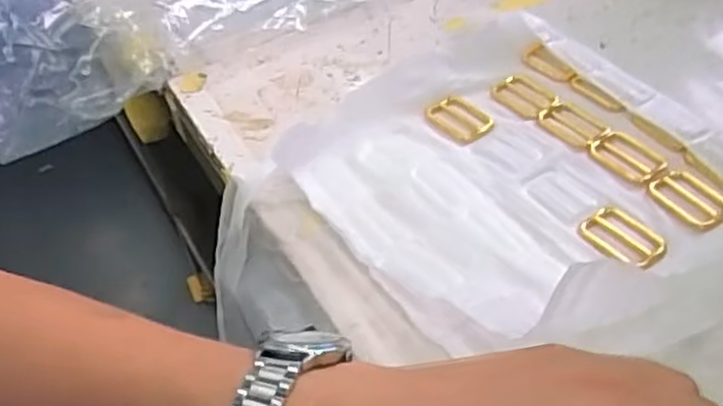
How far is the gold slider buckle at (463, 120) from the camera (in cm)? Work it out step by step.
Endpoints: (431, 104), (482, 137)
Actual size: about 4.1 cm
Size in pixels = sqrt((482 - 431)^2 + (137 - 104)^2) = 61 px
Focal length: about 740 px
Distance = focal length * actual size / size in pixels = 740 * 4.1 / 61 = 49.7 cm
